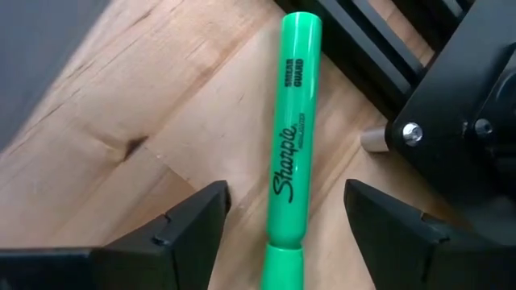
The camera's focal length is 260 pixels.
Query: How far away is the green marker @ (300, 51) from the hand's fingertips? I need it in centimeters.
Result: 5.5 cm
